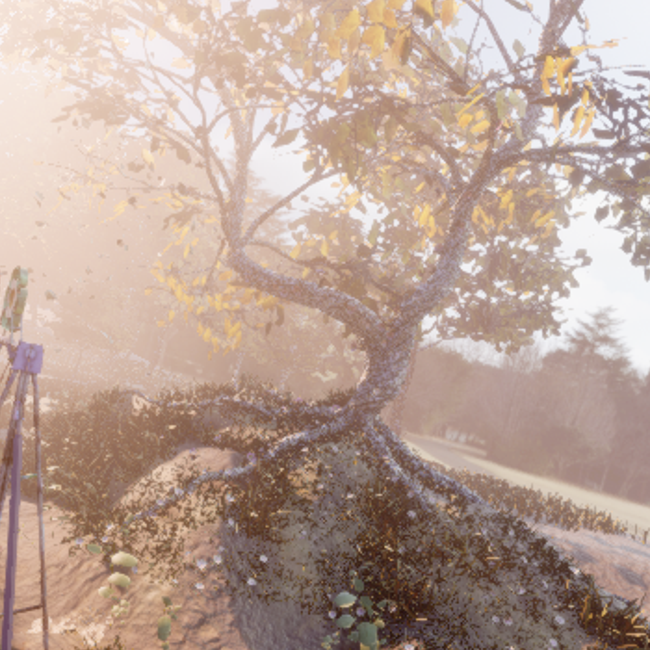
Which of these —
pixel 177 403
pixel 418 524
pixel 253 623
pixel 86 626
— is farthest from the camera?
pixel 177 403

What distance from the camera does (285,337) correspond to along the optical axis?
56821 millimetres

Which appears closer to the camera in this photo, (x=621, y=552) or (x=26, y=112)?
(x=621, y=552)

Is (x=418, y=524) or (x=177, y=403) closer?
(x=418, y=524)

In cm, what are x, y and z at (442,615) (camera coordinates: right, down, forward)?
(309, 781, 1546)

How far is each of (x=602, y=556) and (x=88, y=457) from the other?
26434mm

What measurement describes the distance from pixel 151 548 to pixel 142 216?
63.5 m

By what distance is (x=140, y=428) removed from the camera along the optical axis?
21.8 meters

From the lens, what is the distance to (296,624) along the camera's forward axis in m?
14.9

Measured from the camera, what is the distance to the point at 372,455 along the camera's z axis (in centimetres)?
2139

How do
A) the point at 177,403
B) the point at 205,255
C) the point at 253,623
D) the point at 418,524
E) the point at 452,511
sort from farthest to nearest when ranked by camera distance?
1. the point at 205,255
2. the point at 177,403
3. the point at 452,511
4. the point at 418,524
5. the point at 253,623

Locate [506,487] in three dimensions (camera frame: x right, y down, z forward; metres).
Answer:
(13.17, 12.37, 44.88)

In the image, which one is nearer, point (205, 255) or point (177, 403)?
point (177, 403)

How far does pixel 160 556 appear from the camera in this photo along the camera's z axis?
1528cm

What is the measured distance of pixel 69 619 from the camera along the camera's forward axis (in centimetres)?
1321

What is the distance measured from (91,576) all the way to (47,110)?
79450 mm

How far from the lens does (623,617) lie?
1658 cm

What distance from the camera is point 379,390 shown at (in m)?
23.6

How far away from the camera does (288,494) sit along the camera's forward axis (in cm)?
1822

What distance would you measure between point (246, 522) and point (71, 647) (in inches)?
247

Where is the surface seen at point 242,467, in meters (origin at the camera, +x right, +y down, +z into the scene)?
(-2.90, 4.97, 19.80)

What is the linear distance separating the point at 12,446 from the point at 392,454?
16678 millimetres

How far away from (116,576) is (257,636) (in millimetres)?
4087
